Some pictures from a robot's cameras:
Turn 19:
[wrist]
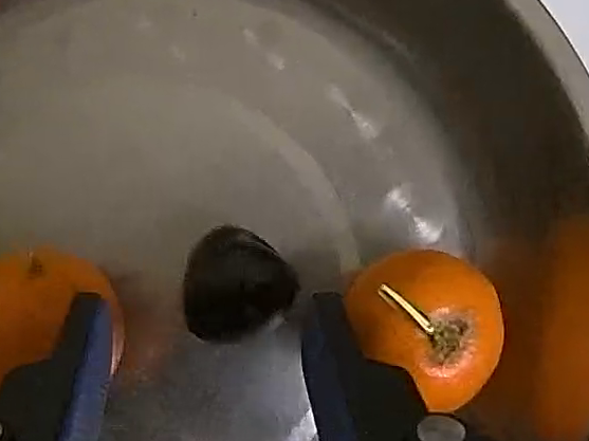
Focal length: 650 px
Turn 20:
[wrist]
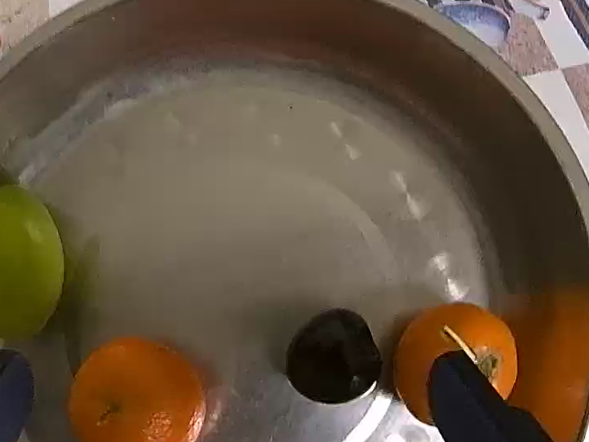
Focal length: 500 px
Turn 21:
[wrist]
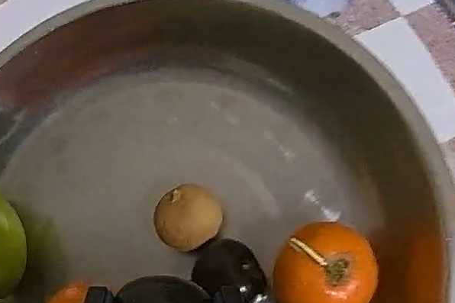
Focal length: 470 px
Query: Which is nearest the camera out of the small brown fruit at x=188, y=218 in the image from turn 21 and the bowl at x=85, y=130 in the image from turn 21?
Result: the small brown fruit
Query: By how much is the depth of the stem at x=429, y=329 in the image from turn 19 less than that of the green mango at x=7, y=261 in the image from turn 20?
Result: 0.027 m
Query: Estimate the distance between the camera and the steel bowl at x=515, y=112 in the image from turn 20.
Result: 0.133 m
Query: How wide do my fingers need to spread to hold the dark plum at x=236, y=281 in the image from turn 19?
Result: 0.029 m
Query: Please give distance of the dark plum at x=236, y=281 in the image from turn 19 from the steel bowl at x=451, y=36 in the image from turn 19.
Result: 0.078 m
